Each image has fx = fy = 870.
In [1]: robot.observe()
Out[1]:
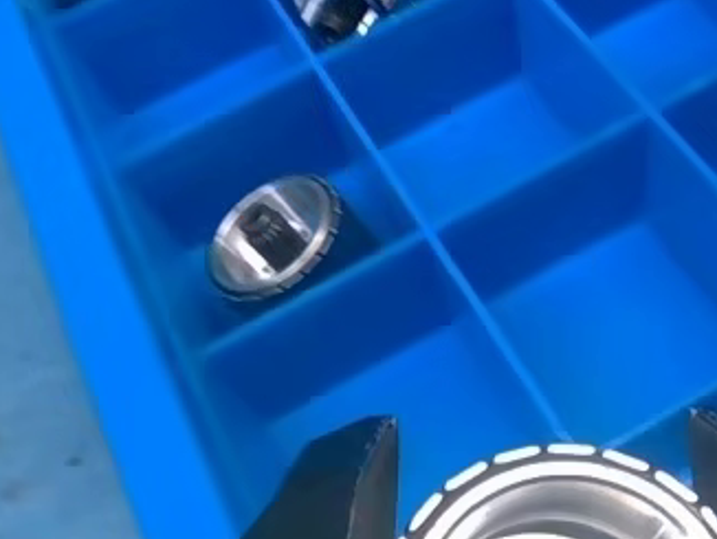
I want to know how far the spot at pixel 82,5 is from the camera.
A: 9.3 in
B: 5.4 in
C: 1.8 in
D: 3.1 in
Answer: A
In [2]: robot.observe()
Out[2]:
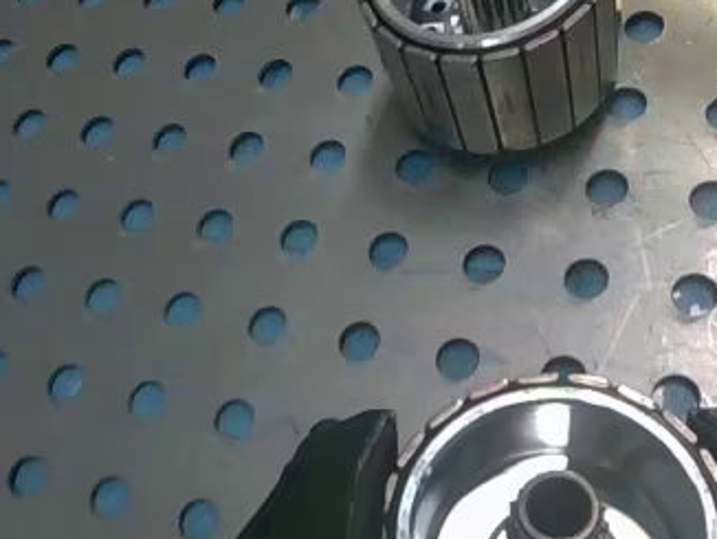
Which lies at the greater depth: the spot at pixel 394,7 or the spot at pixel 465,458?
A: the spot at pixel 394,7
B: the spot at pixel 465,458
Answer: A
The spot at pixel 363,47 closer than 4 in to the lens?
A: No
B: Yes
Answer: A
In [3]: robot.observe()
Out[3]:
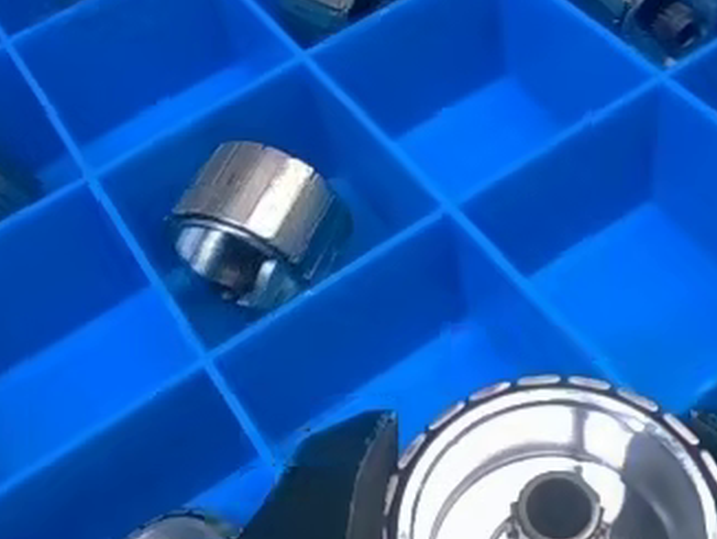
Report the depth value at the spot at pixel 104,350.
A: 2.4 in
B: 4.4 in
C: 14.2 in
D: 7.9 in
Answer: D
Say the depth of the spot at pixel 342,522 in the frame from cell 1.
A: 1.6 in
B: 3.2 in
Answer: B
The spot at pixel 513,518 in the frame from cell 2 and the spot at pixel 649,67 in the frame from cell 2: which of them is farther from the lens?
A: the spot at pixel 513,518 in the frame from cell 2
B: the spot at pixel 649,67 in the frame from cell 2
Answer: B
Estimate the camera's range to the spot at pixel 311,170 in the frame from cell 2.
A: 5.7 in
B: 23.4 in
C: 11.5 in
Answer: A
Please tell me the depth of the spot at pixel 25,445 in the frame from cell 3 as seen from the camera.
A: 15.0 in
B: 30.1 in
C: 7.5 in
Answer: C
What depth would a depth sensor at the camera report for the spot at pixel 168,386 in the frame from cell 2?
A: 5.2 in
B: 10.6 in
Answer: A
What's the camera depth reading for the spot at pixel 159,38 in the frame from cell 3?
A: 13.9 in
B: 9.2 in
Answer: B
